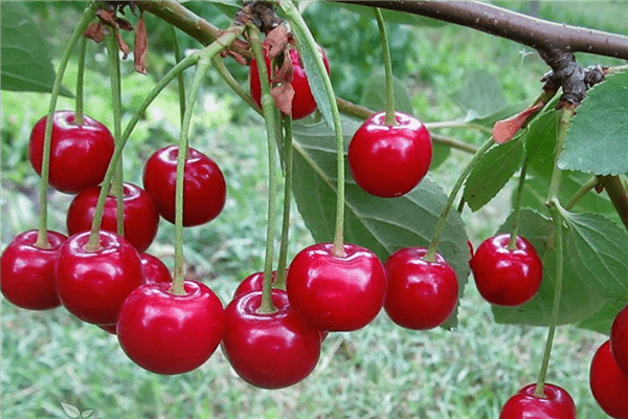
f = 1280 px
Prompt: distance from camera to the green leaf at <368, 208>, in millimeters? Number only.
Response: 316

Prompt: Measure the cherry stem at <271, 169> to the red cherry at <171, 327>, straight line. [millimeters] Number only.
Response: 35

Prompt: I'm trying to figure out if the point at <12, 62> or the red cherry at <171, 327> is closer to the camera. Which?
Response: red cherry at <171, 327>

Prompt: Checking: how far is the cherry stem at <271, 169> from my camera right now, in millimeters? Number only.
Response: 239

